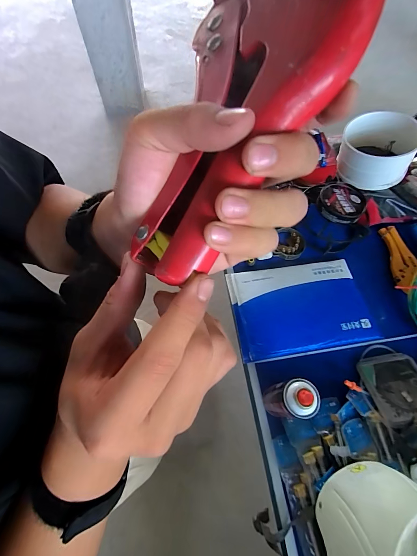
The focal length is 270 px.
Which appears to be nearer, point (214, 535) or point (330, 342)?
point (330, 342)

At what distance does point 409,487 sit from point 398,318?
405 millimetres

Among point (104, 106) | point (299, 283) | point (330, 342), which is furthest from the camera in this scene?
point (104, 106)

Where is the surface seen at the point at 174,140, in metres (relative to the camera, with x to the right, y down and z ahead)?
(-0.016, -0.064, 0.127)

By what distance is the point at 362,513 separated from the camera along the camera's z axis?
423 mm

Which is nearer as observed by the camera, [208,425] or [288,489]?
[288,489]

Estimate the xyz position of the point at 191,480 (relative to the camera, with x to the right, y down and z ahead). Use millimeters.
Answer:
(-76, 909, 1229)

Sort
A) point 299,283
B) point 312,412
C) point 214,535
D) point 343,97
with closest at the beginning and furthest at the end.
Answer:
point 343,97, point 312,412, point 299,283, point 214,535

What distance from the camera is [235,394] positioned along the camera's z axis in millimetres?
1306

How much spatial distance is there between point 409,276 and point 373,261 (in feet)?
0.31

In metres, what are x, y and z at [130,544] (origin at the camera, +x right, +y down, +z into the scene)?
(-0.323, 1.102, 1.132)

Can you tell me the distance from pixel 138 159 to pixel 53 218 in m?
0.17

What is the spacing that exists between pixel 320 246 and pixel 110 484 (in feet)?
2.45

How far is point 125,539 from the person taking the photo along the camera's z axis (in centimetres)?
114.0

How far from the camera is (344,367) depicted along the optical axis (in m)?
0.65

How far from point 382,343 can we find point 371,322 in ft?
0.21

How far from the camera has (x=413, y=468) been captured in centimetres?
52.2

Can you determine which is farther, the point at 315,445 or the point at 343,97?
the point at 315,445

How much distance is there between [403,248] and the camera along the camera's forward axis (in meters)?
0.79

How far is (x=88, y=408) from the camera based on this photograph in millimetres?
128

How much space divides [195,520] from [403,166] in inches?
60.26

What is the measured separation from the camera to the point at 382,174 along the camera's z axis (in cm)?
81.4

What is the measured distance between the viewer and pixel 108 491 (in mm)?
202
